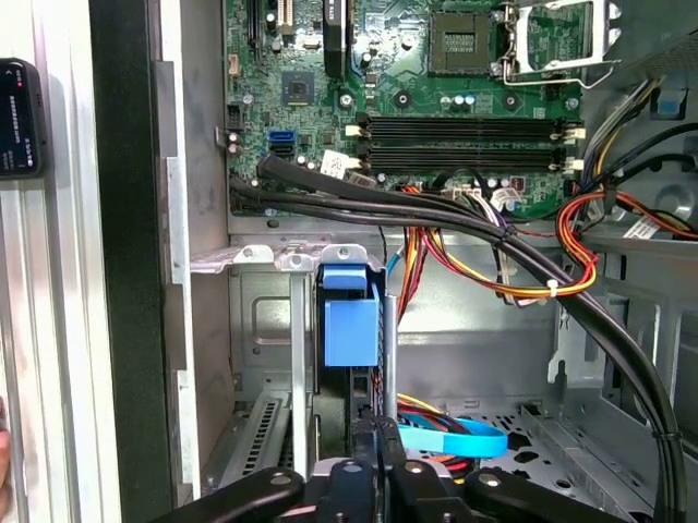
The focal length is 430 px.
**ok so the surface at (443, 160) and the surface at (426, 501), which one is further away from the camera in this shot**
the surface at (443, 160)

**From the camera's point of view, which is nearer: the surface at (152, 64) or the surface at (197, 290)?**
the surface at (152, 64)

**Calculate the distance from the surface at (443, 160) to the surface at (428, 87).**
approx. 0.052 metres

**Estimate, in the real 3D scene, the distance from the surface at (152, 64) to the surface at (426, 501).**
approx. 0.151 metres

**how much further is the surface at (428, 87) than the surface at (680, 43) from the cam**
approx. 0.067 metres

